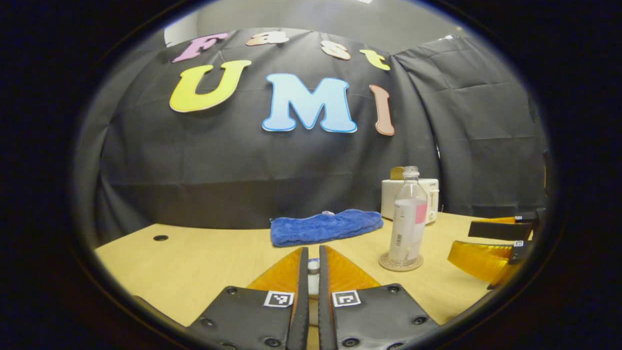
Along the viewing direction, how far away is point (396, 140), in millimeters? 721 millimeters
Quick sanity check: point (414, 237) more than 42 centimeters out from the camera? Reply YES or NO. NO
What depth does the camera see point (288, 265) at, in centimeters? 10.1 centimeters
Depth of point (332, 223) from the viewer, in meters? 0.503 meters
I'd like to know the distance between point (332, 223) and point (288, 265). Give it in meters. 0.425 meters
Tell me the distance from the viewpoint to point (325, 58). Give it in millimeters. 627 millimeters
